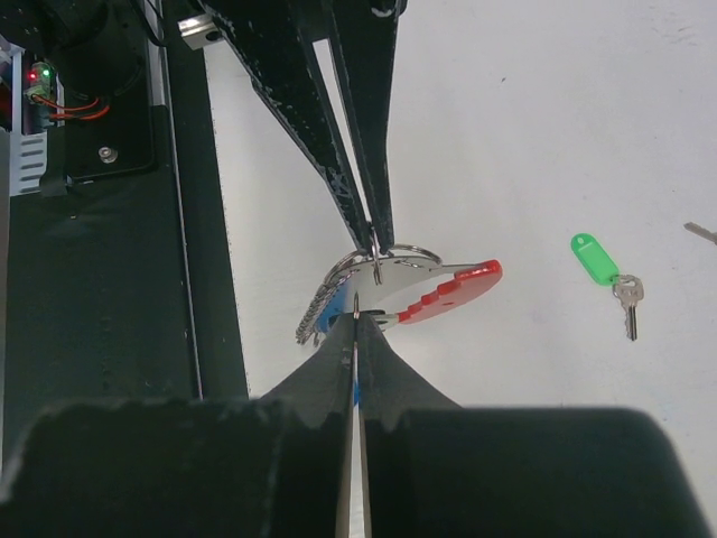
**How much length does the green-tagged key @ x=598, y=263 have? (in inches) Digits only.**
1.9

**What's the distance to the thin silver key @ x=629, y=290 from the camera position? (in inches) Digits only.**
13.8

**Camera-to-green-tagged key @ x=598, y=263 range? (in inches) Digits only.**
13.9

